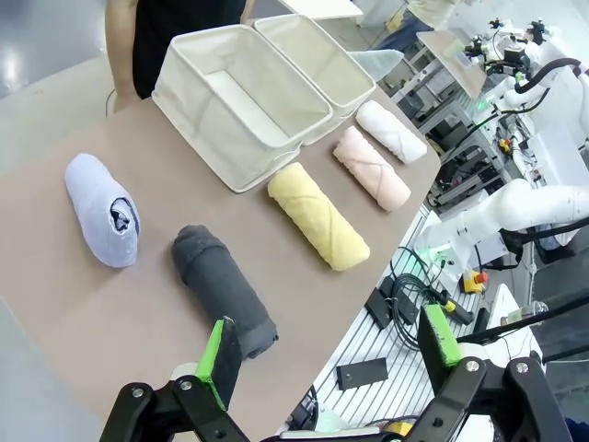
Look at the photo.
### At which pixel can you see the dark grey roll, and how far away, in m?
[225, 289], 0.44 metres

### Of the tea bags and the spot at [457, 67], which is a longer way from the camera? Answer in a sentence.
I can't spot any tea bags.

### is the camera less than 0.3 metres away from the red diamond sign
I can't answer that: there isn't a red diamond sign in the photo.

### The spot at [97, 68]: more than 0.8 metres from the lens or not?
yep

